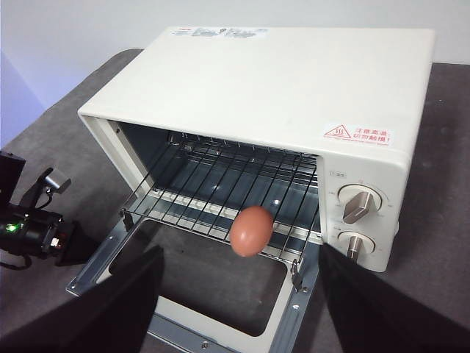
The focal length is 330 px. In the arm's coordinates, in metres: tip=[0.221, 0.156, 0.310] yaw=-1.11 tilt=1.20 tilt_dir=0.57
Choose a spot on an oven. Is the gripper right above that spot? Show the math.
Oven: at (294, 88)
Where the gripper would land: below the picture
Error right in the picture ≈ 0.036 m
Error up in the picture ≈ 0.234 m
Picture right, in the arm's axes = (cos(yaw), sin(yaw)) = (cos(-1.11), sin(-1.11)) = (0.445, -0.896)
Picture up, in the arm's axes = (-sin(yaw), cos(yaw)) = (0.896, 0.445)
Move = error right × picture right + error up × picture up = 0.036 × (0.445, -0.896) + 0.234 × (0.896, 0.445) = (0.226, 0.072) m
Goal = tip + move = (0.221, 0.156) + (0.226, 0.072) = (0.447, 0.228) m
Distance to move = √(0.226² + 0.072²) = 0.237 m
Lined up (within 0.02 m)? 0.237 ≥ 0.02, so no
